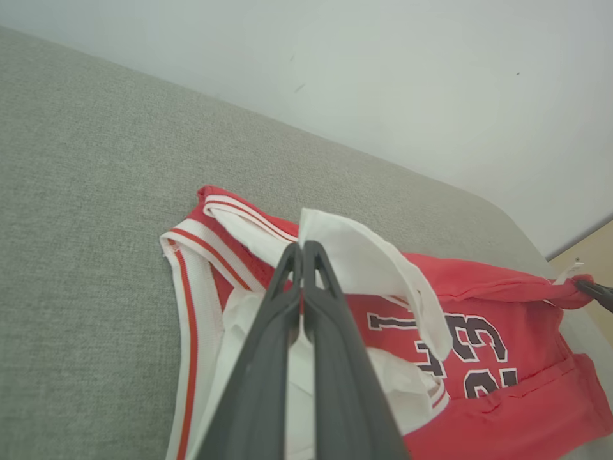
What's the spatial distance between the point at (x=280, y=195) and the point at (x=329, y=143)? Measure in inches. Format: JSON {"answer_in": 7.7}
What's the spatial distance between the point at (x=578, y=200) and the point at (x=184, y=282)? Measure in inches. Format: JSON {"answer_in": 48.5}
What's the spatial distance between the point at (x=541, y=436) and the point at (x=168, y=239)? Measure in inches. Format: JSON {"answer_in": 12.2}
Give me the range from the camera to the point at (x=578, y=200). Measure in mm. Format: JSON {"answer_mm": 963}
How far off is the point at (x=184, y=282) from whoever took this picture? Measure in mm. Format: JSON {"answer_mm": 163}
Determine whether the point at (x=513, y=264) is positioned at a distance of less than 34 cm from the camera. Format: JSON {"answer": false}
